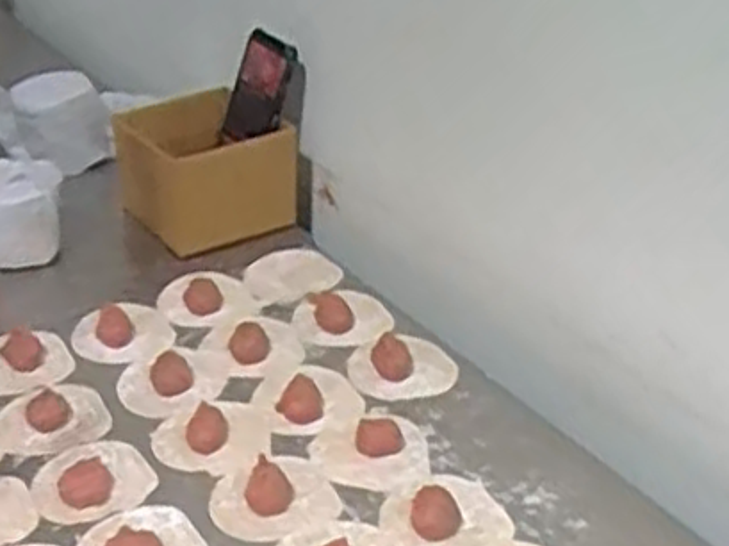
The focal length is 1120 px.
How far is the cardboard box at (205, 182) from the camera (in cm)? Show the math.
Edges: (117, 170), (299, 171)
Real size ≈ 17.2 cm
Size in pixels = √((299 − 117)² + (171 − 170)²) = 182 px
Depth = focal length × real size / size in pixels = 1120 × 17.2 / 182 = 105.8 cm
